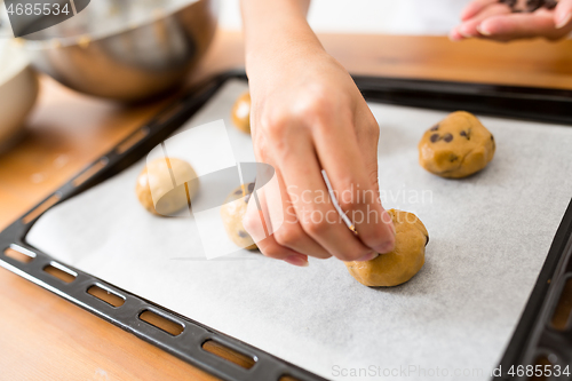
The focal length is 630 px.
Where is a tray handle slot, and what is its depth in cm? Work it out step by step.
Pixel: (228, 354)
Opposite edges: (203, 343), (253, 364)
Size in pixels = √((253 - 203)² + (364 - 343)²) = 54 px
Real size ≈ 2.8 cm
Distance = focal length × real size / size in pixels = 630 × 2.8 / 54 = 32.7 cm
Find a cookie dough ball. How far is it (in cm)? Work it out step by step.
Pixel: (398, 256)
Opposite edges: (367, 285), (422, 223)
Size in pixels = √((422 - 367)² + (285 - 223)²) = 83 px
Real size ≈ 4.3 cm
Distance = focal length × real size / size in pixels = 630 × 4.3 / 83 = 32.6 cm
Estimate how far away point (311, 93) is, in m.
0.270
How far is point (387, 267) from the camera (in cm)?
32.7
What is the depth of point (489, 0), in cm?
44.6
